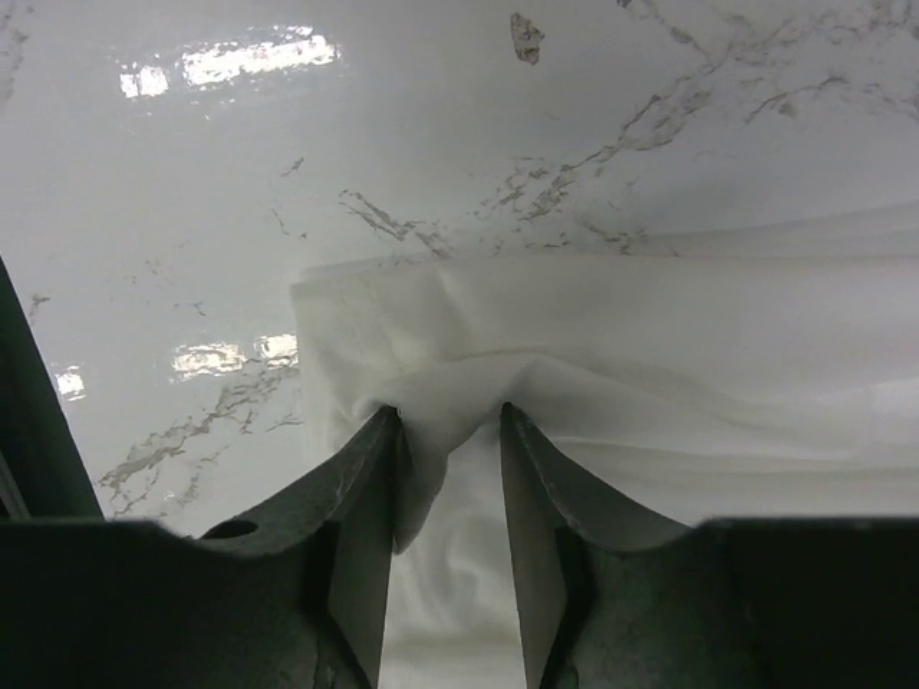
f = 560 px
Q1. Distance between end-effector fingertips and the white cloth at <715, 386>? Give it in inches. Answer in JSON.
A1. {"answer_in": 2.8}

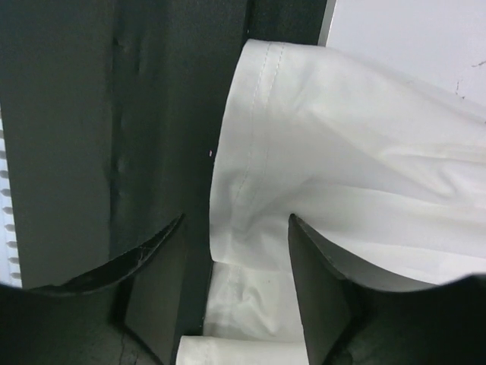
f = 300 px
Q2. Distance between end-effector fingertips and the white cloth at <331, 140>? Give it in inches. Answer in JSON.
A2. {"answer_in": 2.5}

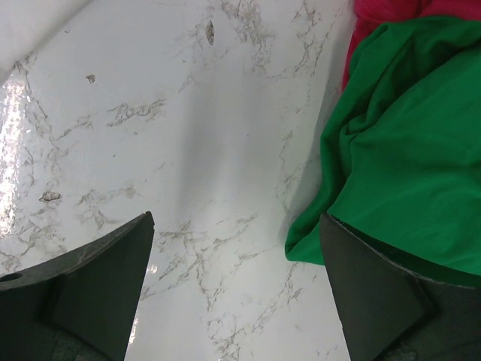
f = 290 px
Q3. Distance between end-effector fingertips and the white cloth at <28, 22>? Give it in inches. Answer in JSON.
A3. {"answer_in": 6.4}

